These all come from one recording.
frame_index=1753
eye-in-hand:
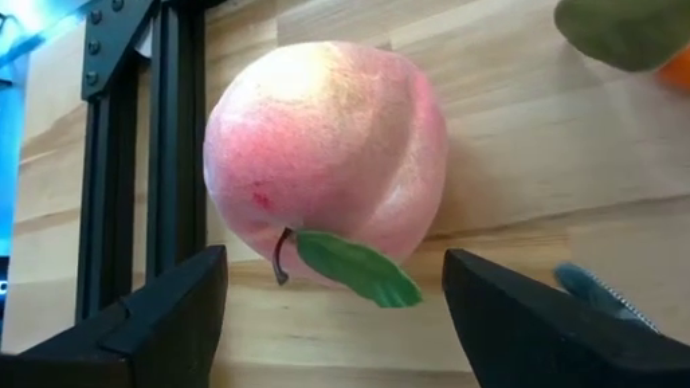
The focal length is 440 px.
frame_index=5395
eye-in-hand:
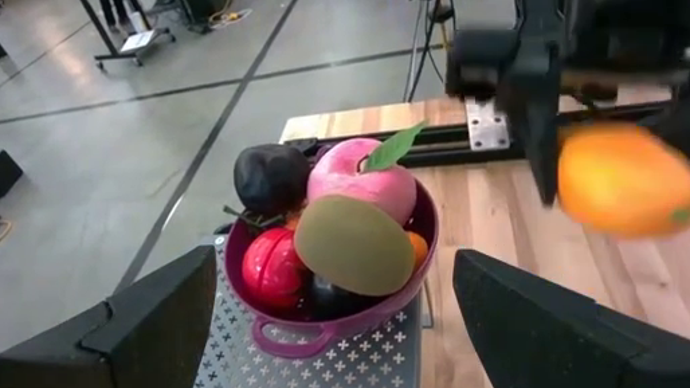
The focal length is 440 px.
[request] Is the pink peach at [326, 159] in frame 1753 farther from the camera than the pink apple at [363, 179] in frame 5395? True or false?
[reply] false
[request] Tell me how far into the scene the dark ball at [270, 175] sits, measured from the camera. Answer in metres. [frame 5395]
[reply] 0.304 metres
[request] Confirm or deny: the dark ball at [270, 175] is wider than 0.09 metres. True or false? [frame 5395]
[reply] false
